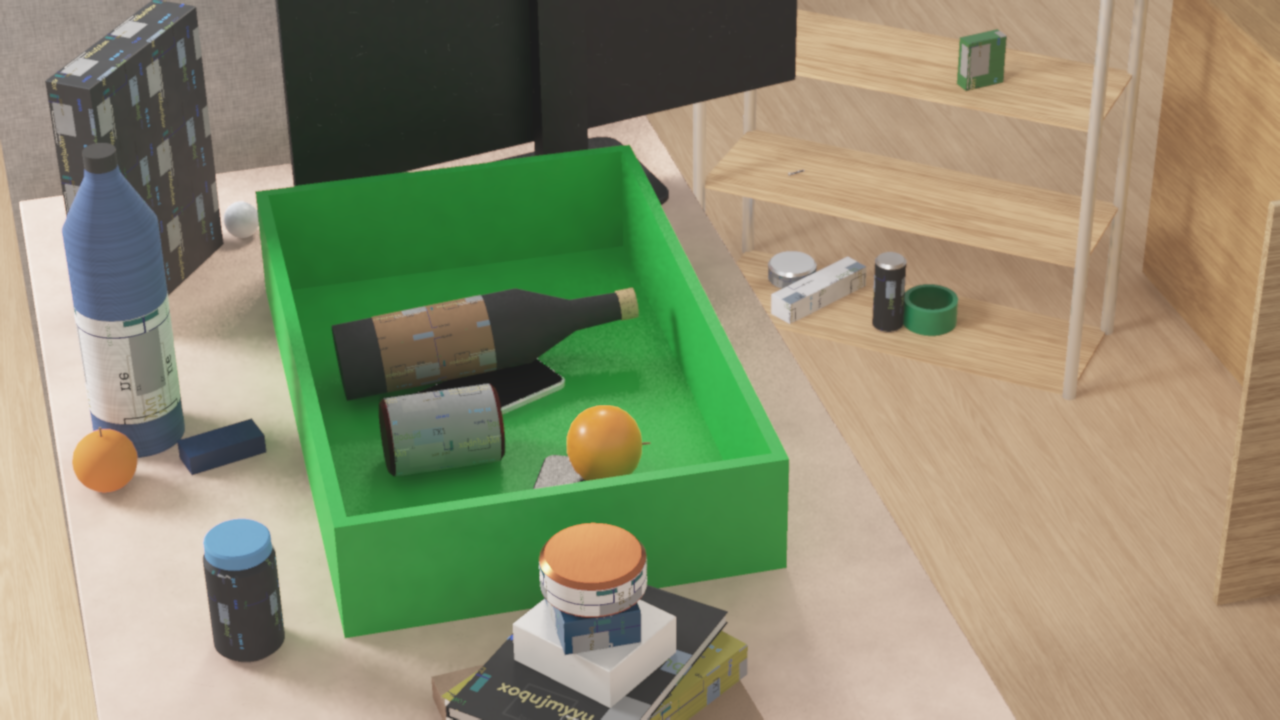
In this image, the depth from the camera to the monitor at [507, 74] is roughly 274cm.
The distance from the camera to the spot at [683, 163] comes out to 484cm.
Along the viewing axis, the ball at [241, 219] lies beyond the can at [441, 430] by 40cm.
